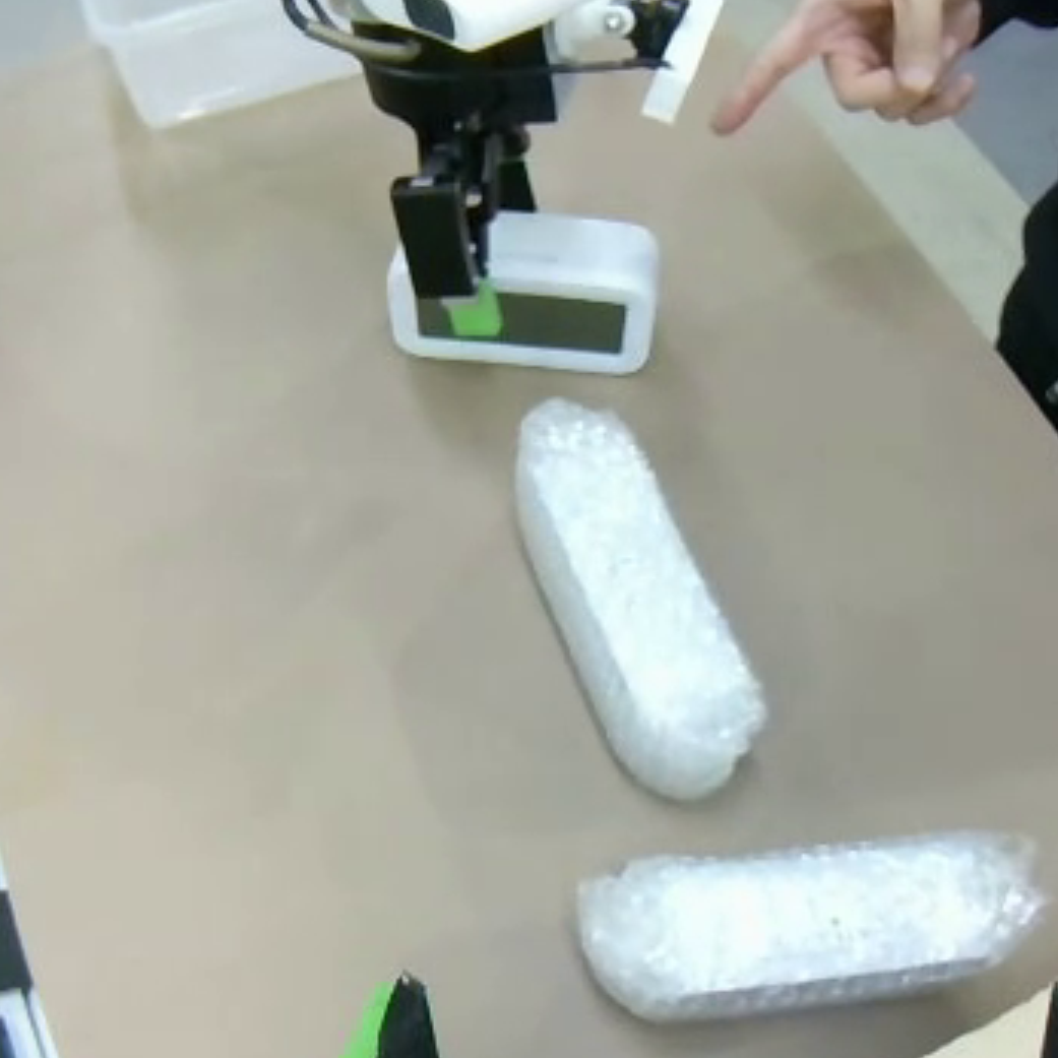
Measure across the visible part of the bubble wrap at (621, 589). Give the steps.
Physical size ≈ 17.9 cm
Endpoints: (534, 412), (719, 786)
Size in the image = √((719 − 534)² + (786 − 412)²) = 417 px
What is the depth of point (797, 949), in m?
0.39
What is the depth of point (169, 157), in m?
0.62
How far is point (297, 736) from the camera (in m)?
0.48
